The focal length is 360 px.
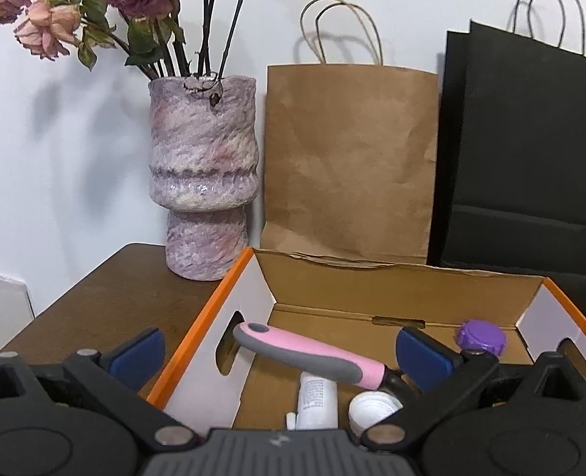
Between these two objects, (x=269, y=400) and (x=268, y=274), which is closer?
(x=269, y=400)

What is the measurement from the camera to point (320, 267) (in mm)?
360

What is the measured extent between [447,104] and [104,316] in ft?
1.477

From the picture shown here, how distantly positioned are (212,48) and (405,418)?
48.4 cm

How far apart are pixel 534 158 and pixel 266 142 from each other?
0.314 metres

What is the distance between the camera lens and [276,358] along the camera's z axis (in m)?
0.240

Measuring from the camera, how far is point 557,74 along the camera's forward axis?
11.27 inches

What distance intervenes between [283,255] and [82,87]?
431mm

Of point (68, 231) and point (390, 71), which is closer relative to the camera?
point (390, 71)

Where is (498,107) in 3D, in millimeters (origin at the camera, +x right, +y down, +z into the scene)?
(213, -134, 313)

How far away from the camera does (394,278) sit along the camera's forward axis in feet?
1.154

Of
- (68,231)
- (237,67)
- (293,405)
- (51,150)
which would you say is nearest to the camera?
(293,405)

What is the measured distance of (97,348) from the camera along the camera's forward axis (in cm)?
29.5

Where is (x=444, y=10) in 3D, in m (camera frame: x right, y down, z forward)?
(0.196, -0.290, 0.368)

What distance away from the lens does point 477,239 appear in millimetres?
359

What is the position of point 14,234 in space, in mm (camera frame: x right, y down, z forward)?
(-588, -8, 604)

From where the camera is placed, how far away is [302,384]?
9.84 inches

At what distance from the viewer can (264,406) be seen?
25.3 cm

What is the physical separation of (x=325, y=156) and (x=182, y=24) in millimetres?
274

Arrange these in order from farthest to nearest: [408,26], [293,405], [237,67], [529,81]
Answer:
[237,67], [408,26], [529,81], [293,405]

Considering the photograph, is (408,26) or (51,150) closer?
(408,26)

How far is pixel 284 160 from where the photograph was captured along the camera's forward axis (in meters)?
0.426

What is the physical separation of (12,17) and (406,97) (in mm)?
516
